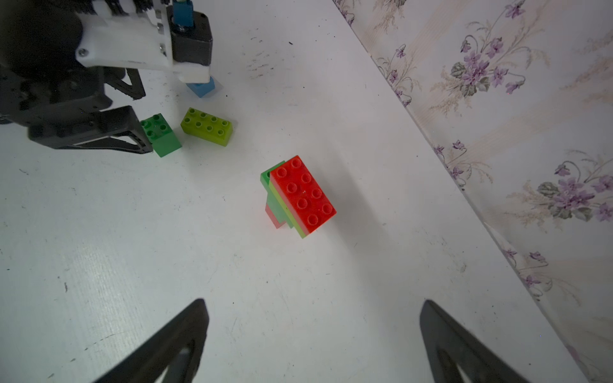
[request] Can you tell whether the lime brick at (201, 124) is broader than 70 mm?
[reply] No
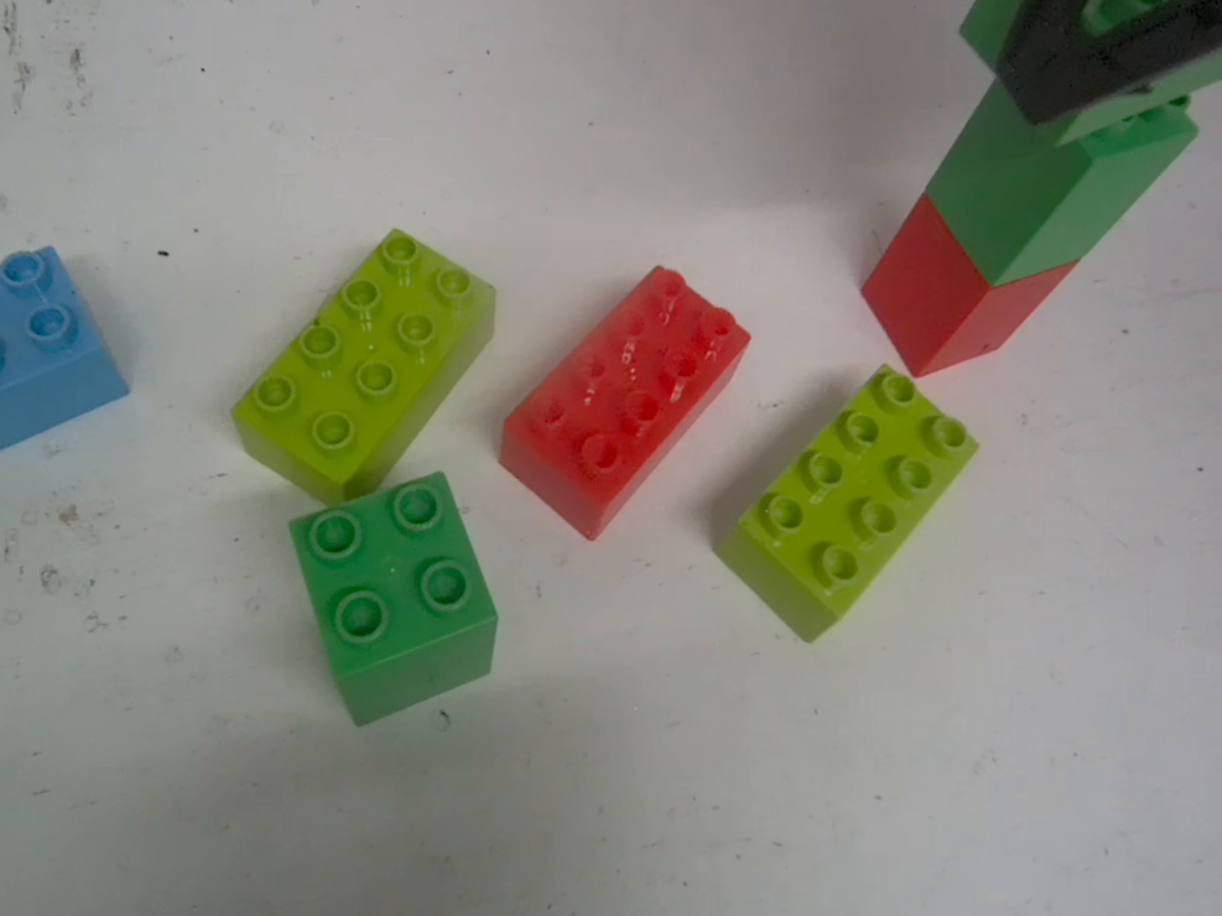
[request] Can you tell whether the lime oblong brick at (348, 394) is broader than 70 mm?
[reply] No
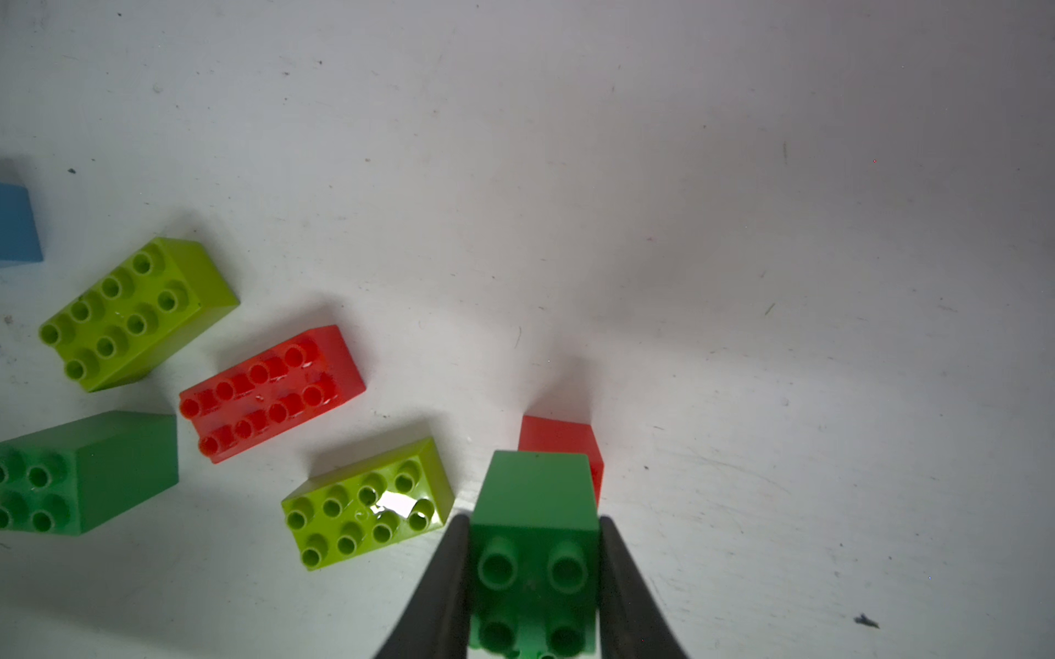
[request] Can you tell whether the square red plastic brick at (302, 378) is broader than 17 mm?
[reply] Yes
